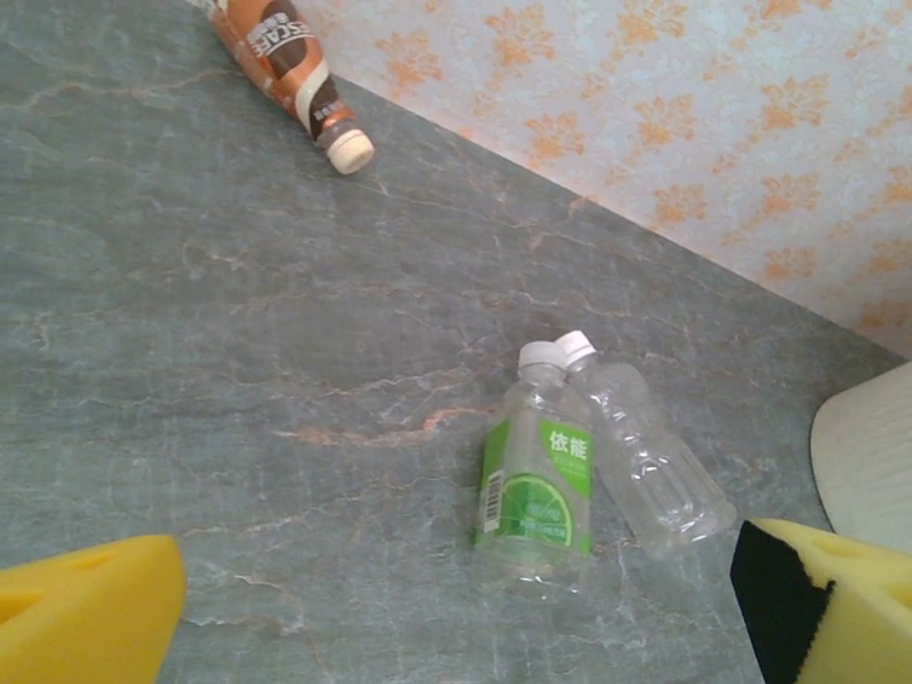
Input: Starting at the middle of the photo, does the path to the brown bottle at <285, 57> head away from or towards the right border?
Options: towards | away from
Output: away from
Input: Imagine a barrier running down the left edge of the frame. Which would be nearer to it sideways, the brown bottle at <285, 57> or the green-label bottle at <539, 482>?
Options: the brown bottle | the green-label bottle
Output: the brown bottle
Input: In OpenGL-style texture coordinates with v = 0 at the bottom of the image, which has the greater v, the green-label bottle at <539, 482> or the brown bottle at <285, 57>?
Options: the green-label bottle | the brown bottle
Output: the brown bottle
